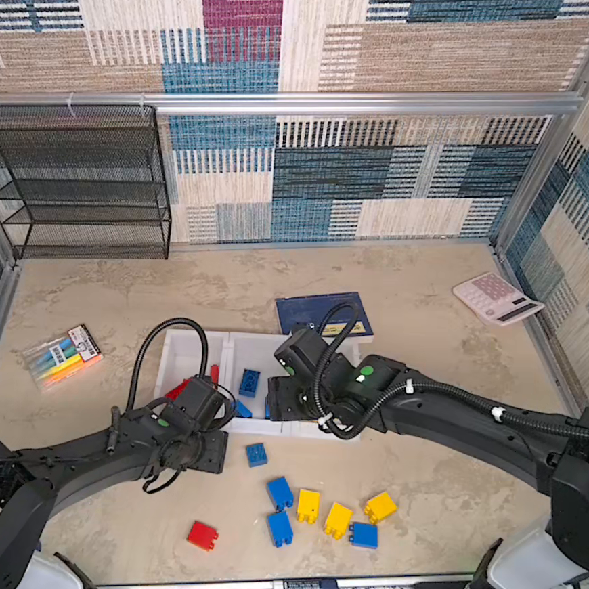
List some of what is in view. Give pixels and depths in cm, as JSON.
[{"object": "yellow lego brick", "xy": [338, 519], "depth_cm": 81.6}, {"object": "blue small lego brick", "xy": [256, 453], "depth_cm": 89.0}, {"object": "blue lego brick", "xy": [279, 489], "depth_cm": 84.4}, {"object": "red lego brick", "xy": [199, 533], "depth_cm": 81.9}, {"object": "yellow lego brick", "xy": [381, 508], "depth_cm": 82.7}, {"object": "black wire shelf rack", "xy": [58, 180], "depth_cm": 111.2}]
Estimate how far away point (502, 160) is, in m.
1.097
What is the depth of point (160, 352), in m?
0.948
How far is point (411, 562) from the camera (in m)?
0.801
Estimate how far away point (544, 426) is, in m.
0.480
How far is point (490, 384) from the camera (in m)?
0.994
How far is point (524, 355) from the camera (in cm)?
103.9
